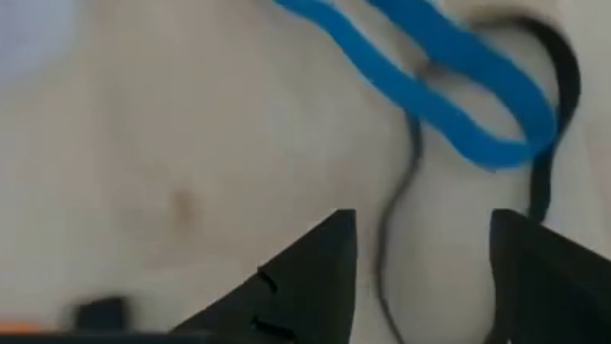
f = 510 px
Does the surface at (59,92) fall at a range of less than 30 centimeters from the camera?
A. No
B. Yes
B. Yes
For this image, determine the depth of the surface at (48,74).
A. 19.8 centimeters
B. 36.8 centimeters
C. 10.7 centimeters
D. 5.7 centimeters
A. 19.8 centimeters
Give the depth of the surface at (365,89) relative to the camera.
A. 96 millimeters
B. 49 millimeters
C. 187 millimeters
C. 187 millimeters
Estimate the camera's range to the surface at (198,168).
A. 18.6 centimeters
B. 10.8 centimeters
A. 18.6 centimeters
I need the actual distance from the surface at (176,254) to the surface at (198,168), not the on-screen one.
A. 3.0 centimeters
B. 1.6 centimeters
A. 3.0 centimeters
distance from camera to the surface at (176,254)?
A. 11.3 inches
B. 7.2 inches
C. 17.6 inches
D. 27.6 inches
B. 7.2 inches
